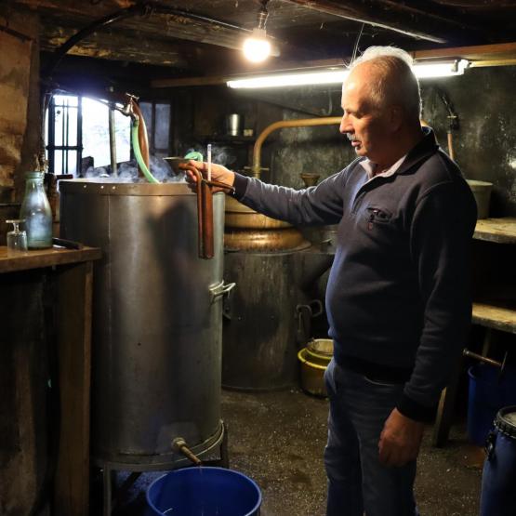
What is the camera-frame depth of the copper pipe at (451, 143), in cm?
526.2
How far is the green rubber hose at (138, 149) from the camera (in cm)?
323.2
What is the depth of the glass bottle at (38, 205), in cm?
282.2
